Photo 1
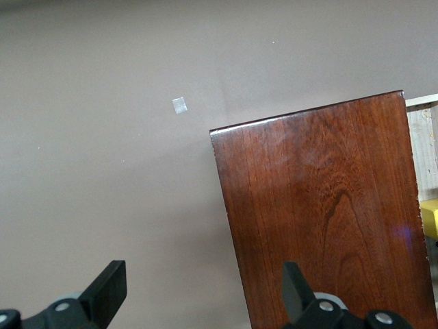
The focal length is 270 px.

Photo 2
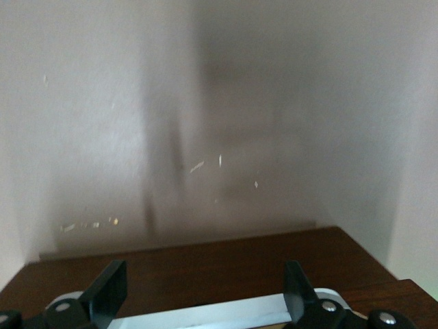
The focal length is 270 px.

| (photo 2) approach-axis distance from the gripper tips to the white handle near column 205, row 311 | 0.008 m |
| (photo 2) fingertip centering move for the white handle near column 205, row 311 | Right by 0.000 m and down by 0.034 m |
